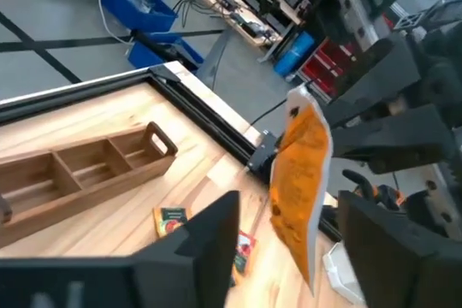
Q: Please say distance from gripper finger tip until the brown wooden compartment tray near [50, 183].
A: 37.7 centimetres
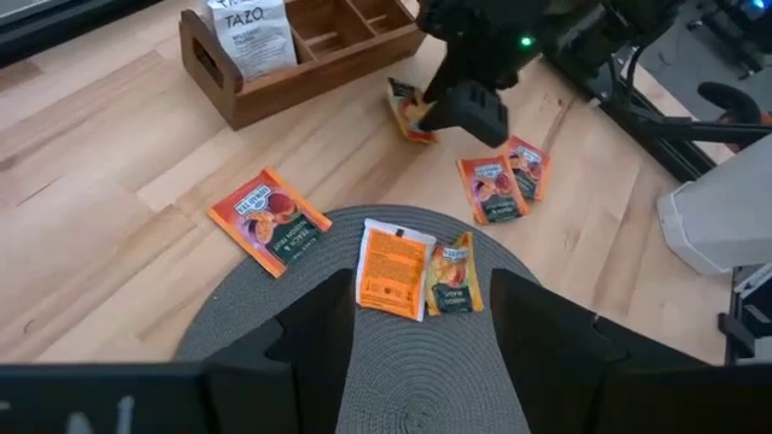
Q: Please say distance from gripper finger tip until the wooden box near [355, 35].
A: 36.0 centimetres
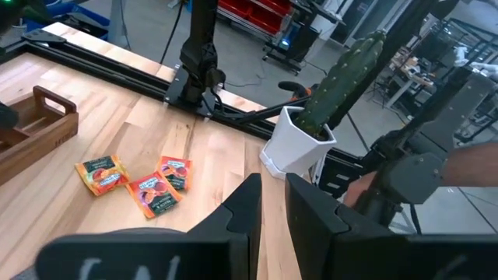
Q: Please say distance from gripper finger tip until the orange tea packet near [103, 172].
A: 40.4 centimetres
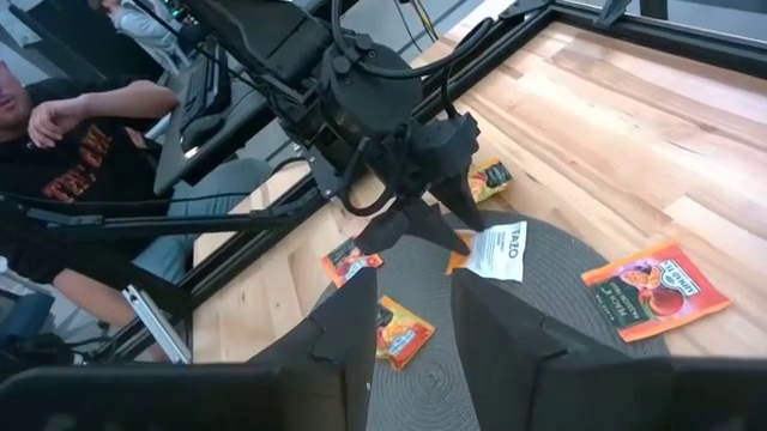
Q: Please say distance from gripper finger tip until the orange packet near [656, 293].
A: 28.3 centimetres
